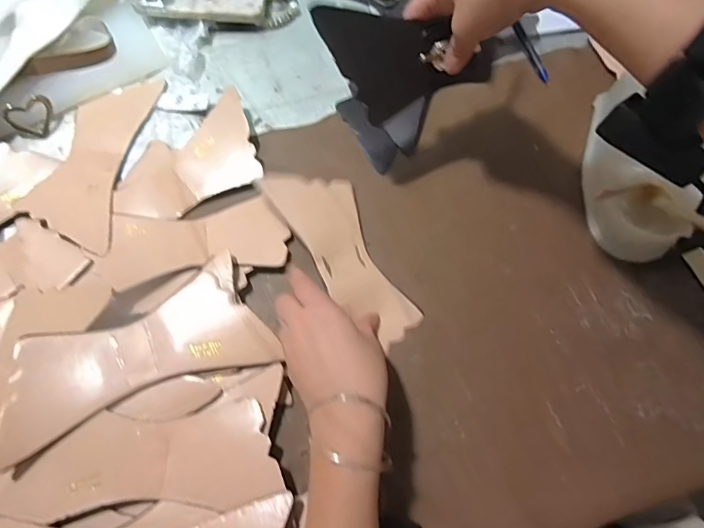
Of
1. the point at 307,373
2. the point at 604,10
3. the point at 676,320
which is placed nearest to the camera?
the point at 604,10

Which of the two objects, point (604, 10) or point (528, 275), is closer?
point (604, 10)

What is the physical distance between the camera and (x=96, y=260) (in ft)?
1.40

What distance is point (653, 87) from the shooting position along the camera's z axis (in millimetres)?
275

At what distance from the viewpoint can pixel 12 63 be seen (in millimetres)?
495

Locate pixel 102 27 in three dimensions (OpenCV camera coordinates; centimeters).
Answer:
(-29.0, -27.5, 52.7)

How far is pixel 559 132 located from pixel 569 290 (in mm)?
198

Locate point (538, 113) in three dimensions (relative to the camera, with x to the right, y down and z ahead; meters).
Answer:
(0.220, -0.178, 0.543)

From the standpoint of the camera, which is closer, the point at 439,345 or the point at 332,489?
the point at 332,489

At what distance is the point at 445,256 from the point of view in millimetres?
465

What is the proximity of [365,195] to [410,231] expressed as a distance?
0.203ft

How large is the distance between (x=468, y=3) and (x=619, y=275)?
0.974 feet

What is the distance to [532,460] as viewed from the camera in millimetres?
394

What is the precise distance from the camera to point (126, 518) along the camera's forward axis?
36.2 cm

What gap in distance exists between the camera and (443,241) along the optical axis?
1.546 ft

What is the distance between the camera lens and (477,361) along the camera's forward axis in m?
0.42

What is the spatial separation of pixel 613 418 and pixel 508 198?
0.23m

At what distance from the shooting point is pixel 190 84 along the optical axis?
1.770 feet

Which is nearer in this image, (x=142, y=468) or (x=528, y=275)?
(x=142, y=468)

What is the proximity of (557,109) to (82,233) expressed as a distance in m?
0.53

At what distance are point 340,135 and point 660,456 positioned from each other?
42.9 centimetres

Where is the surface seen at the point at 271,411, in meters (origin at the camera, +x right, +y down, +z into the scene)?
(-0.068, 0.124, 0.388)

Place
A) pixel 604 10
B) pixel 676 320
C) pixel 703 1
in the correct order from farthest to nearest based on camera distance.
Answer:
pixel 676 320
pixel 604 10
pixel 703 1
